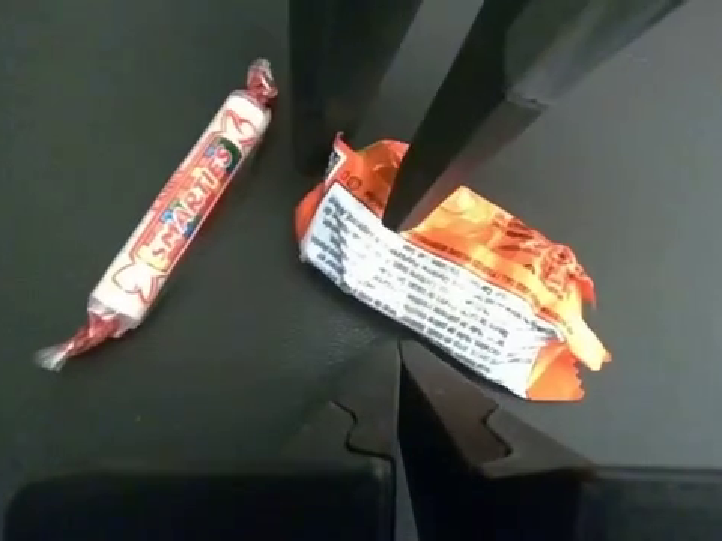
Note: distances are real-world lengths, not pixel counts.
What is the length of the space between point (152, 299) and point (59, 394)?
0.03 meters

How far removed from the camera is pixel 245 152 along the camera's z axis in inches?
4.88

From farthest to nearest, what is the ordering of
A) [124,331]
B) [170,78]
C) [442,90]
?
[170,78] > [124,331] > [442,90]

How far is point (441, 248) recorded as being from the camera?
10.8 cm

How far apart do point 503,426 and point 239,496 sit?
0.04 metres

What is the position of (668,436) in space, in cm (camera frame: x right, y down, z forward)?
(7.6, 4.1, 12.1)

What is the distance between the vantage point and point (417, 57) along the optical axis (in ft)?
0.48

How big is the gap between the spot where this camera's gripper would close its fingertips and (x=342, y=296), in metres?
0.02

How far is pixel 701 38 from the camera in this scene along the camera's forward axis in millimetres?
161

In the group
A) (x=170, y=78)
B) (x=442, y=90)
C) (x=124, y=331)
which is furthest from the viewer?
(x=170, y=78)

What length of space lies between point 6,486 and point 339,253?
8.7cm

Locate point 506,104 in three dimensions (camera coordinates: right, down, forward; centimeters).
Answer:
(2.3, -2.6, 7.8)

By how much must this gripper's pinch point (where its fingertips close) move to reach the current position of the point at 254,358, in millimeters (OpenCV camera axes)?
(-34, 2, 7)

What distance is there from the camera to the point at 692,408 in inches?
4.86

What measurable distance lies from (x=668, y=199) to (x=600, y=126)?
0.094ft

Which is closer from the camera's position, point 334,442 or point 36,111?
point 334,442

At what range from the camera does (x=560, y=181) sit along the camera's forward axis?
0.14 meters

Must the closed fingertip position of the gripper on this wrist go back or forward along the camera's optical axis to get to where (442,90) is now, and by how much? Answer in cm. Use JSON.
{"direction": "back", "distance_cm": 2.6}

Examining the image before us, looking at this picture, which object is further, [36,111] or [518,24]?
[36,111]

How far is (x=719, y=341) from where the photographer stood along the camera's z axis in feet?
0.42

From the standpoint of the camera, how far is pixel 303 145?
10.6 centimetres

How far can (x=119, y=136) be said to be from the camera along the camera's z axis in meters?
0.13

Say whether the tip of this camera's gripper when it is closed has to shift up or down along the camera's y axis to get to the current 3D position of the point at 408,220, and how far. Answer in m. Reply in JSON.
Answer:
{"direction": "up", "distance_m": 0.029}

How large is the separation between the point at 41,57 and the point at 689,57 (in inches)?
7.73

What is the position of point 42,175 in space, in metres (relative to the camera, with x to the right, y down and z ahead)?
(-0.082, -0.025, 0.124)

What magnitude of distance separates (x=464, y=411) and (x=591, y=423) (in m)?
0.07

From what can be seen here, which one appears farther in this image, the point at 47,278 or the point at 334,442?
the point at 47,278
